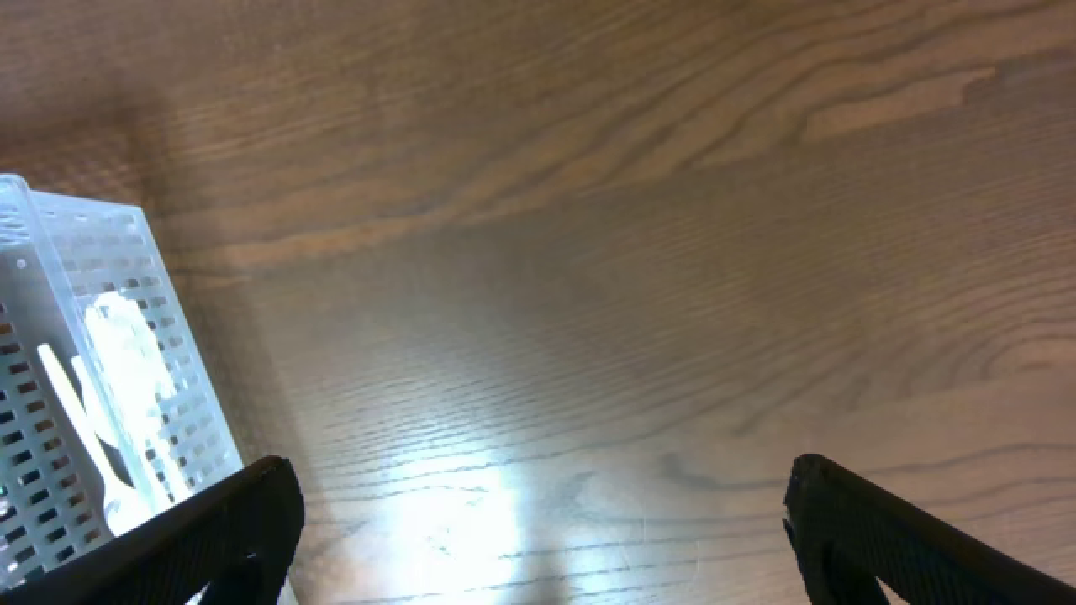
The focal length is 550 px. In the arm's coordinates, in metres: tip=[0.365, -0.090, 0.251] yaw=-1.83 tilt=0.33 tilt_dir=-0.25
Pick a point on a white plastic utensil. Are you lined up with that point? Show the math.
White plastic utensil: at (125, 510)
Where the gripper would land: (536, 314)
Error right in the picture ≈ -0.280 m
Error up in the picture ≈ -0.135 m
Picture right, in the arm's axes = (cos(yaw), sin(yaw)) = (cos(-1.83), sin(-1.83)) = (-0.256, -0.967)
Picture up, in the arm's axes = (-sin(yaw), cos(yaw)) = (0.967, -0.256)
Move = error right × picture right + error up × picture up = -0.280 × (-0.256, -0.967) + (-0.135) × (0.967, -0.256) = (-0.059, 0.305) m
Target = tip + move = (0.365, -0.090) + (-0.059, 0.305) = (0.306, 0.215) m
Length of the move = √((-0.059)² + 0.305²) = 0.311 m
Lined up (within 0.02 m)? 0.311 ≥ 0.02, so no
